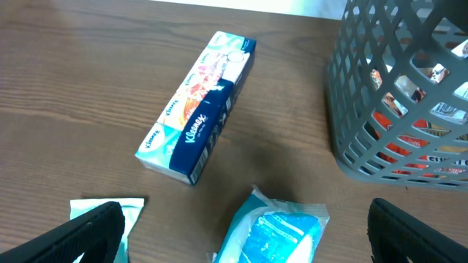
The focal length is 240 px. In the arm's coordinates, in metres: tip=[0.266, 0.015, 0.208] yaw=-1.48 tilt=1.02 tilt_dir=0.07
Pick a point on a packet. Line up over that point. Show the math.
Packet: pixel (276, 229)
Where the gripper would land: (228, 255)
Gap right in the picture ≈ 0.048 m
Gap up in the picture ≈ 0.024 m
Picture right, in the arm's axes = (cos(yaw), sin(yaw)) = (cos(-1.48), sin(-1.48)) = (0.091, -0.996)
Picture up, in the arm's axes = (-sin(yaw), cos(yaw)) = (0.996, 0.091)
Move = gap right · picture right + gap up · picture up = 0.048 · (0.091, -0.996) + 0.024 · (0.996, 0.091) = (0.028, -0.046) m
New position = tip + move = (0.266, 0.015) + (0.028, -0.046) = (0.294, -0.031) m
Distance to move = √(0.028² + (-0.046)²) = 0.054 m
Lined up before moving (within 0.02 m)? 0.054 ≥ 0.02, so no
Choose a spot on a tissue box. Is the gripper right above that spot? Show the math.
Tissue box: pixel (178, 145)
Where the gripper would land: (228, 255)
Gap right in the picture ≈ -0.066 m
Gap up in the picture ≈ 0.123 m
Picture right, in the arm's axes = (cos(yaw), sin(yaw)) = (cos(-1.48), sin(-1.48)) = (0.091, -0.996)
Picture up, in the arm's axes = (-sin(yaw), cos(yaw)) = (0.996, 0.091)
Move = gap right · picture right + gap up · picture up = -0.066 · (0.091, -0.996) + 0.123 · (0.996, 0.091) = (0.117, 0.077) m
New position = tip + move = (0.266, 0.015) + (0.117, 0.077) = (0.383, 0.092) m
Distance to move = √(0.117² + 0.077²) = 0.140 m
Lined up (within 0.02 m)? 0.140 ≥ 0.02, so no
